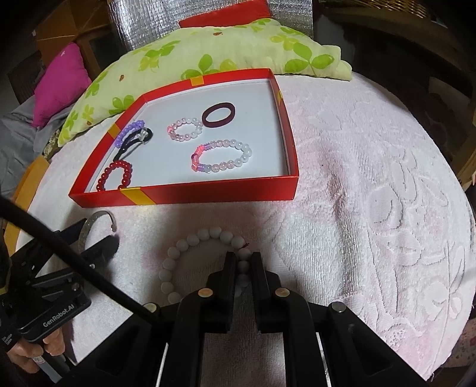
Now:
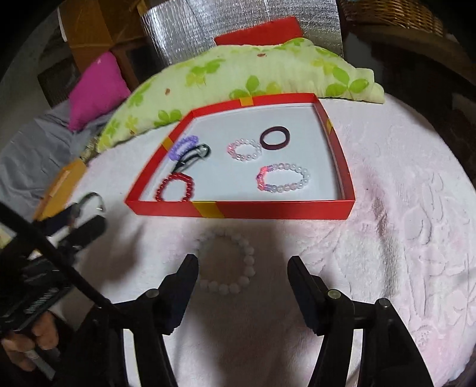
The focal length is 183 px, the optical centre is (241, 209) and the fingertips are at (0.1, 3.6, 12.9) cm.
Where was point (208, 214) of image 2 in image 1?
[141, 201]
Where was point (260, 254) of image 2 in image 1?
[190, 246]
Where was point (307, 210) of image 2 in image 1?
[242, 191]
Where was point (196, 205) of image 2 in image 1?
[126, 192]
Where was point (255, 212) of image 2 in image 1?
[183, 196]
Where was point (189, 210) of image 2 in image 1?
[123, 199]
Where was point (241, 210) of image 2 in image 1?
[167, 194]
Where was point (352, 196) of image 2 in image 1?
[296, 171]
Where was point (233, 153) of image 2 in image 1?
[172, 134]
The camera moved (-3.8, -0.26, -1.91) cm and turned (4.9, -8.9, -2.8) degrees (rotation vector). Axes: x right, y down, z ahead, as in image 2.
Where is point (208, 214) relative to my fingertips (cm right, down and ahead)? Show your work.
In image 1: (141, 201)
Lens distortion: too large to triangulate
Estimated depth ≈ 19.0 cm
Right of the camera = (x - centre x) * depth / focal length = (208 - 241) * 19.0 / 183 = -3.4 cm
Down from the camera = (y - centre y) * depth / focal length = (214 - 209) * 19.0 / 183 = 0.5 cm
From the fingertips = (right, down, depth) - fingertips = (-3.4, 0.5, 19.0) - (0.1, 3.6, 12.9) = (-3.5, -3.1, 6.1) cm
Between the fingers? no
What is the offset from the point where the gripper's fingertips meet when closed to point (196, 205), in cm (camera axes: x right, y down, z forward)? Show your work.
In image 1: (126, 192)
Lens distortion: too large to triangulate
Estimated depth ≈ 17.8 cm
Right of the camera = (x - centre x) * depth / focal length = (196 - 241) * 17.8 / 183 = -4.4 cm
Down from the camera = (y - centre y) * depth / focal length = (205 - 209) * 17.8 / 183 = -0.4 cm
From the fingertips = (right, down, depth) - fingertips = (-4.4, -0.4, 17.8) - (0.1, 3.6, 12.9) = (-4.5, -4.0, 4.9) cm
Between the fingers? no
